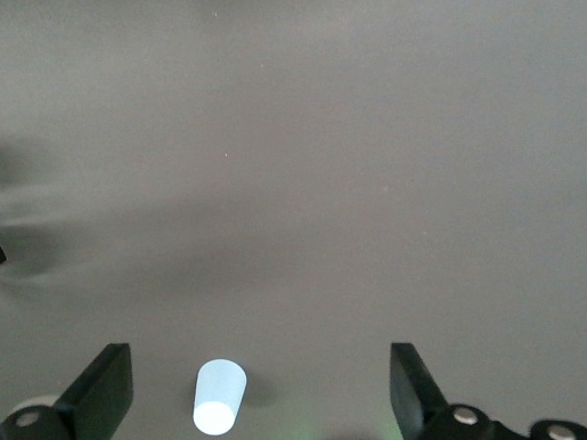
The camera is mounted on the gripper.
> Do you think the spot at pixel 82,360 or the spot at pixel 196,26 is closer to the camera?
The spot at pixel 196,26
> Tell me the distance between the camera and the spot at pixel 105,188. (Unit: m)
0.587 metres
> Is the spot at pixel 538,137 at less than 0.3 metres from the camera?
No
> The spot at pixel 116,195 is less than 1 metre from camera, true?
Yes
> So how far away from us is the spot at pixel 287,182 in this picture, in m?
0.591 metres
> Looking at this photo, what's the depth of the spot at pixel 416,5, in m?
0.521 metres
